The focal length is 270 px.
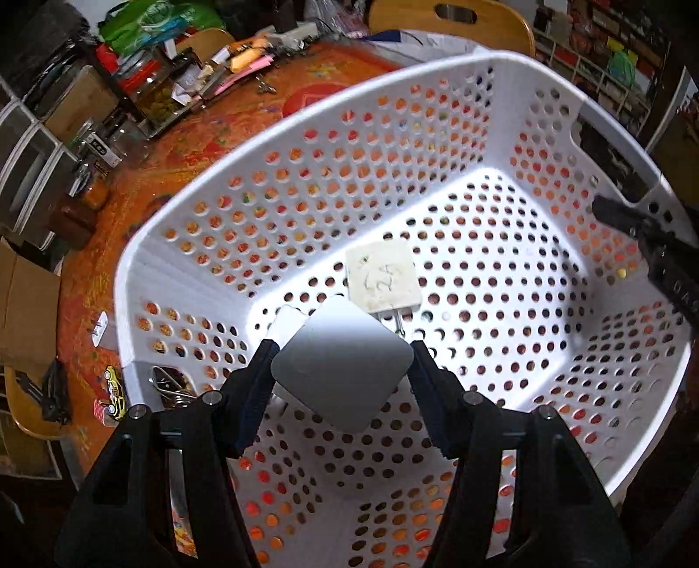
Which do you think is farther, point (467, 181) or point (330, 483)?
point (467, 181)

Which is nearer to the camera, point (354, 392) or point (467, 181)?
point (354, 392)

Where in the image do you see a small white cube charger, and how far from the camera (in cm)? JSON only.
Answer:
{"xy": [286, 321], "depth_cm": 20.2}

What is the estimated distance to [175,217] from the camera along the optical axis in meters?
0.138

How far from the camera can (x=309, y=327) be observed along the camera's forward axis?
10.6 cm

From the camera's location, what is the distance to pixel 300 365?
0.101 m

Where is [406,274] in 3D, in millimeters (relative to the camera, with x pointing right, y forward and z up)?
(50, 206, 1)

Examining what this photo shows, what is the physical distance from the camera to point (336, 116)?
141 mm

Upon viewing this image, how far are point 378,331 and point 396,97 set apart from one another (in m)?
0.145

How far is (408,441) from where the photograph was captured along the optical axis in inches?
6.71

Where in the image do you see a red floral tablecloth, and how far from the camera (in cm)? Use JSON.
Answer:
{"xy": [184, 144], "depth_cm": 40.1}

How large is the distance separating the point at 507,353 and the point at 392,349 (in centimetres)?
14.5

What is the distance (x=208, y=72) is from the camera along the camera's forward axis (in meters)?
0.426

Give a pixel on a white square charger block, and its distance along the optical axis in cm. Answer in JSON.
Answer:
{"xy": [343, 369], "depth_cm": 10.0}

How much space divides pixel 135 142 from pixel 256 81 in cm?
31.1

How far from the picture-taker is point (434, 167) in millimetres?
218

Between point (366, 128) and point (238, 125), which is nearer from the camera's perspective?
point (366, 128)

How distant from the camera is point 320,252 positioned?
23.3cm

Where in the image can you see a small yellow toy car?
(114,387)

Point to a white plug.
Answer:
[98, 328]

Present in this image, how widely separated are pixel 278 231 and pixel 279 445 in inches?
6.76

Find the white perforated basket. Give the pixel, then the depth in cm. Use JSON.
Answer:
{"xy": [437, 131], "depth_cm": 18.6}

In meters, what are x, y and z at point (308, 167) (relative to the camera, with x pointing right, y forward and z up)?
(-0.022, 0.164, 0.070)
